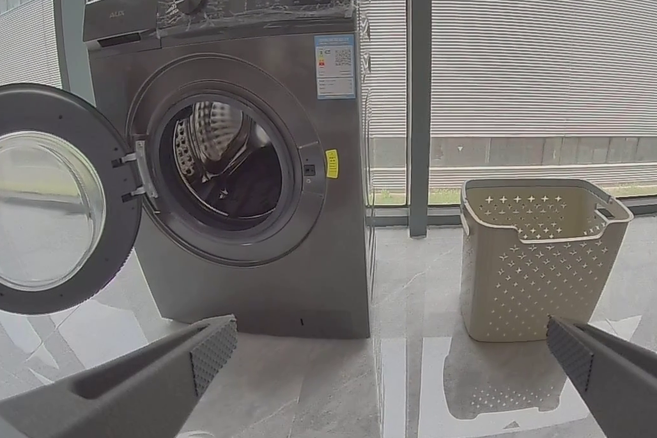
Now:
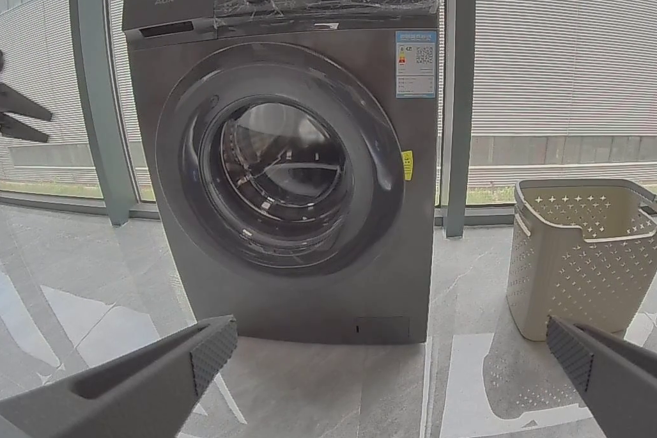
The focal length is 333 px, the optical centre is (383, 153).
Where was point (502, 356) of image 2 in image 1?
[451, 355]
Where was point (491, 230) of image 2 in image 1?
[454, 230]
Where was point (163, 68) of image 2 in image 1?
[118, 76]
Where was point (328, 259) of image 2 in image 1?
[269, 254]
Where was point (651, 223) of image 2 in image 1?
[604, 225]
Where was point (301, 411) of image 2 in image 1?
[244, 397]
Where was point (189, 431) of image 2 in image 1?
hidden
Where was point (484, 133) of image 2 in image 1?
[447, 133]
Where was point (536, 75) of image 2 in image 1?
[499, 74]
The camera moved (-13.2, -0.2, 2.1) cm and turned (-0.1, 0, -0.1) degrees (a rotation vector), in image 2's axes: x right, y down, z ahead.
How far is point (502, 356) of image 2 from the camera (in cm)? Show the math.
Match in image 1: (451, 355)
Lens distortion: too large to triangulate
Depth ≈ 68.7 cm
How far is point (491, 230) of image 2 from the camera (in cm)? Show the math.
Match in image 1: (454, 230)
Lens distortion: small
Corrected for the turn = (454, 230) rotated by (0.1, 0, 0.1) degrees = (454, 230)
Shift in x = 454 − 491 = -37 px
Pixels from centre = 454 − 383 = 71 px
Depth = (focal length × move right − pixels from centre × move ahead) ÷ shift = (333 × (-13.2) − 71 × 2.1) ÷ (-37) = (-4395.6 − 149.1) ÷ (-37) = -4544.7 ÷ (-37) = 122.8 cm
